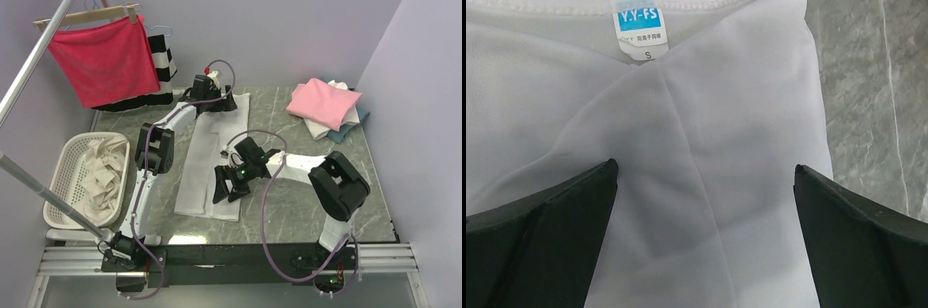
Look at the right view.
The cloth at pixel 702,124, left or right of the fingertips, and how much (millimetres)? 2 mm left
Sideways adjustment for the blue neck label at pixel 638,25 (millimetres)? 36 mm left
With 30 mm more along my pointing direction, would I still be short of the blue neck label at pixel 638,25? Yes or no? yes
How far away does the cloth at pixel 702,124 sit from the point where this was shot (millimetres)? about 168 mm
